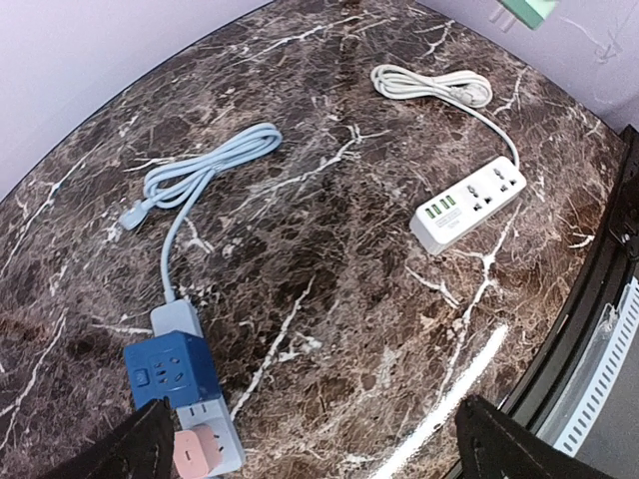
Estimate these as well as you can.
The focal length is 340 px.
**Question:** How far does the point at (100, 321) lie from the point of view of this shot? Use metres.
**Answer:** Roughly 0.339 metres.

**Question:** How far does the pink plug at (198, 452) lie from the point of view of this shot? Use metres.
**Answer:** Roughly 0.226 metres.

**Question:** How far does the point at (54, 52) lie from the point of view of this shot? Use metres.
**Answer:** Roughly 0.370 metres.

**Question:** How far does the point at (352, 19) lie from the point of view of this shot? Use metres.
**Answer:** Roughly 0.542 metres.

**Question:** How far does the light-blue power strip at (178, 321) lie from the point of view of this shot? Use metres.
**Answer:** Roughly 0.311 metres.

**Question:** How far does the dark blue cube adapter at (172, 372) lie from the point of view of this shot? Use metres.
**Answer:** Roughly 0.236 metres.

